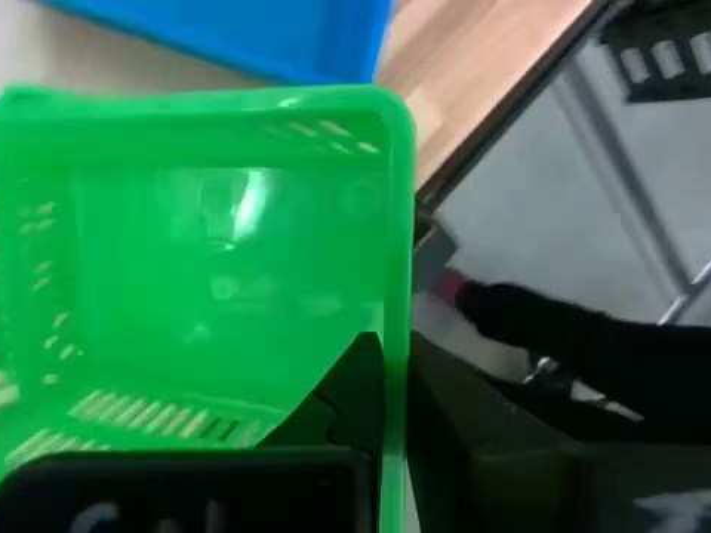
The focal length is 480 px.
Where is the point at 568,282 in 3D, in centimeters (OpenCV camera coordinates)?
(67.3, 5.0, 153.9)

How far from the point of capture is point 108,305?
180mm

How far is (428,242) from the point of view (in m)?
0.307

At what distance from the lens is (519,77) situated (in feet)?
1.202

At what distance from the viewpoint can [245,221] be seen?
0.164 metres

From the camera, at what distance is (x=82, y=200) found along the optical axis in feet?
0.569

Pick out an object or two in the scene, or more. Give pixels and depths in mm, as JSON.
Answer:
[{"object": "green basket", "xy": [159, 282], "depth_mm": 174}]

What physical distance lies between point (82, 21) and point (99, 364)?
158mm

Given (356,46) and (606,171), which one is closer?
(356,46)

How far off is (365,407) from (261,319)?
0.349ft

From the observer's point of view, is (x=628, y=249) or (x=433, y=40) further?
(x=628, y=249)

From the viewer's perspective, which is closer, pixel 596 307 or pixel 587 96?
pixel 587 96

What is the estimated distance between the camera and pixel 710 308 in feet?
6.157

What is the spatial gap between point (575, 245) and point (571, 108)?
16.21 inches

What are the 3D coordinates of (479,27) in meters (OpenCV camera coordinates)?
(0.088, -0.170, 0.344)

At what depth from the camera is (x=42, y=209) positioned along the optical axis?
16.5 centimetres

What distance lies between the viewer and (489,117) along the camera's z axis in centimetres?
36.4

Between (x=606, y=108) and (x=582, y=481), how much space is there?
1655mm
